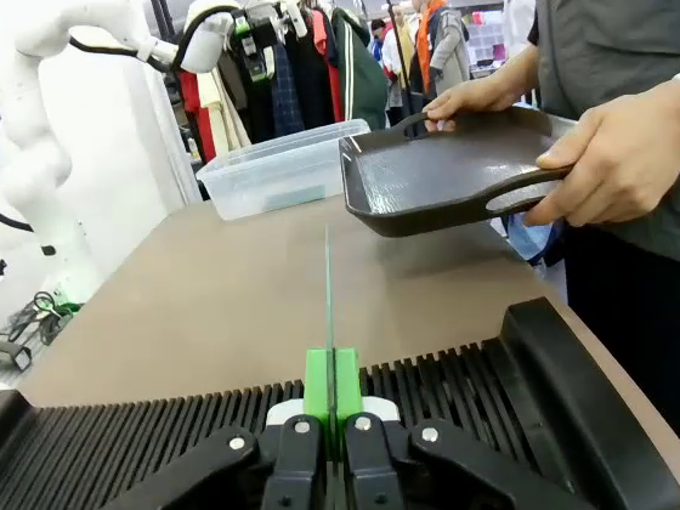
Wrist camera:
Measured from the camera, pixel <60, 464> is 25.0 cm away.
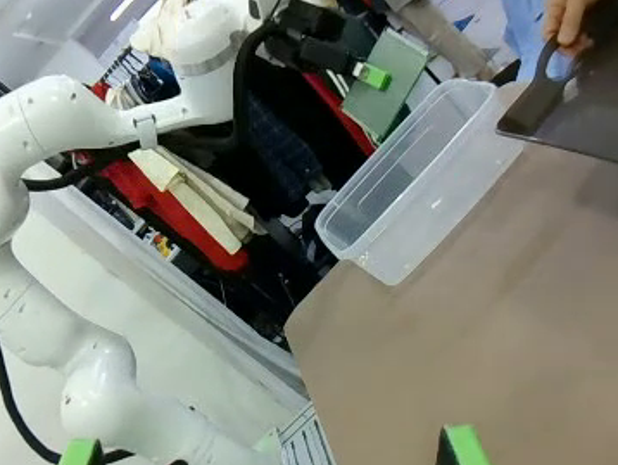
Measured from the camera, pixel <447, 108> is 100.4 cm away.
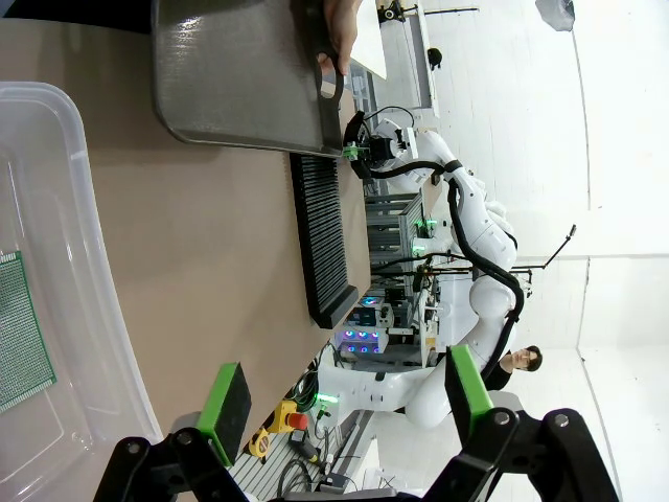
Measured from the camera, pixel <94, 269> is 22.7 cm away.
